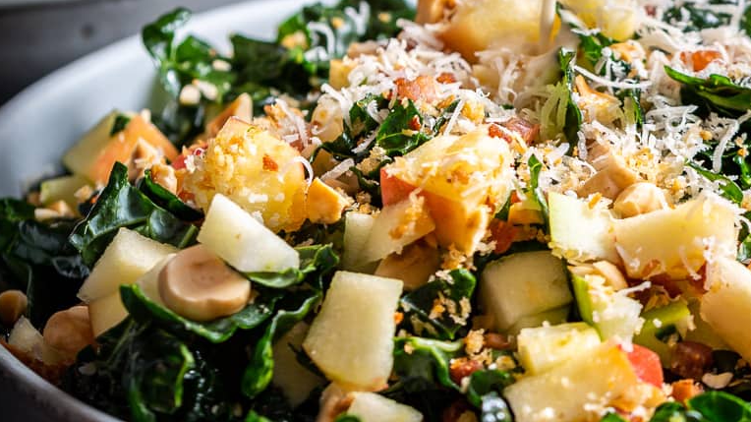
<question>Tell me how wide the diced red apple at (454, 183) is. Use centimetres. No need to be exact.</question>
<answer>Around 2 centimetres across.</answer>
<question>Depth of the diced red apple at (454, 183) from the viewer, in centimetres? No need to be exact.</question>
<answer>I'd say 46 centimetres.</answer>
